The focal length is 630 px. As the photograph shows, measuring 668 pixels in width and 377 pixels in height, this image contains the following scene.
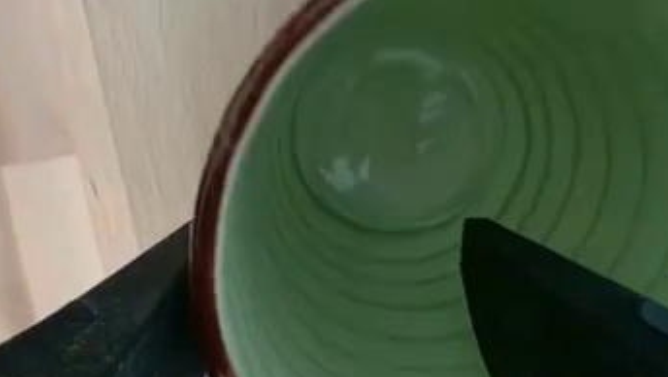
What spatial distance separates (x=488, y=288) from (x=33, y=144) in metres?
0.280

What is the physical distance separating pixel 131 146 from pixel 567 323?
0.909 feet

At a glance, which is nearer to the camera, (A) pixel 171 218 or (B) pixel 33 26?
(B) pixel 33 26

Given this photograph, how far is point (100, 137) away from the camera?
0.316m

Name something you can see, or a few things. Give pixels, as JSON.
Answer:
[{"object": "green mug", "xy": [544, 131]}]

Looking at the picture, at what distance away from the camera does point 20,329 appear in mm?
339

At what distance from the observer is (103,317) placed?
7.0 cm

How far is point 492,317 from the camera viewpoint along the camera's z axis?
0.099m

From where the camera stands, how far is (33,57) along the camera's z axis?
11.90 inches

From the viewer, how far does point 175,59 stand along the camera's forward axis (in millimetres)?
169

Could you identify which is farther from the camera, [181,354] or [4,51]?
[4,51]

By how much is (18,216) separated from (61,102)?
66 mm

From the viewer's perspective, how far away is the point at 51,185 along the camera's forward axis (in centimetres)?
32.0

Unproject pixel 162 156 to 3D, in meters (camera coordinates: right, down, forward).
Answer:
(-0.089, -0.017, 0.322)

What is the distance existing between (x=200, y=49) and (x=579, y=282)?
11.9 cm

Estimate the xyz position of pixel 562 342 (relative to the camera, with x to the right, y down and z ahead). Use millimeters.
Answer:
(27, 19, 81)

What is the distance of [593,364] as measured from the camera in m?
0.075
